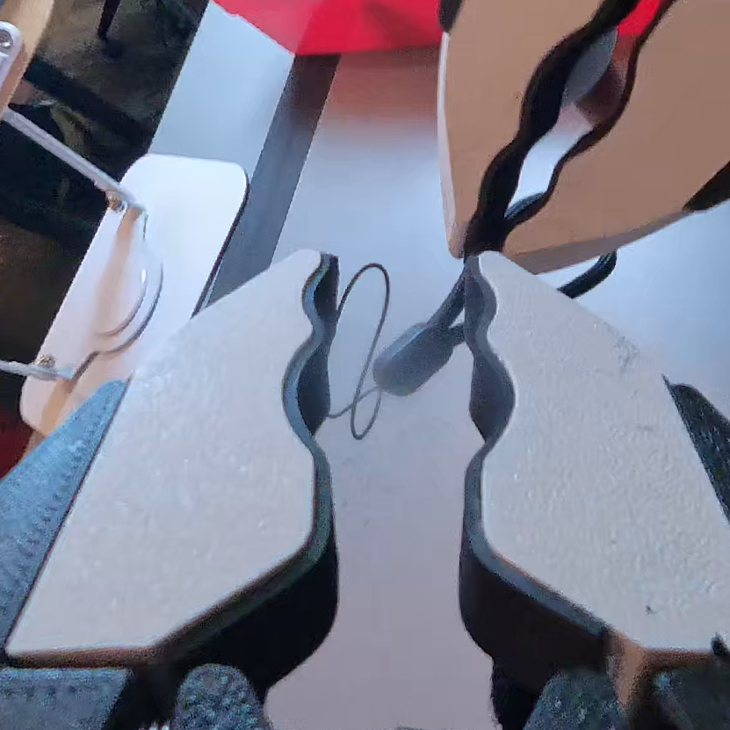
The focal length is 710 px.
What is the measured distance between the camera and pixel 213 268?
46.7cm

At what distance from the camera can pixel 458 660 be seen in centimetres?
29.1

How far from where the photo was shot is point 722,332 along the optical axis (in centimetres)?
26.0

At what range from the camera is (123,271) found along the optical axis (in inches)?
20.62
